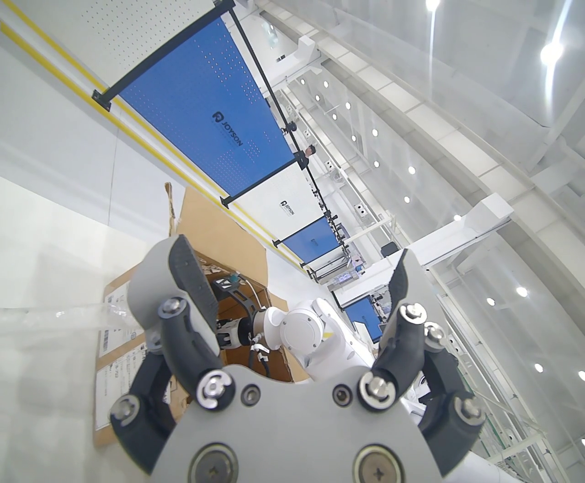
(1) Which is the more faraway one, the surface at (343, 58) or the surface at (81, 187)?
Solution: The more distant is the surface at (343, 58).
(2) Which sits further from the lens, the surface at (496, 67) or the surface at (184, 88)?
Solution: The surface at (496, 67).
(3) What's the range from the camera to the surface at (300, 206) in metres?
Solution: About 3.35 m from the camera.
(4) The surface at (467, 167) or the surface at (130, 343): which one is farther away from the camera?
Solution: That's the surface at (467, 167).
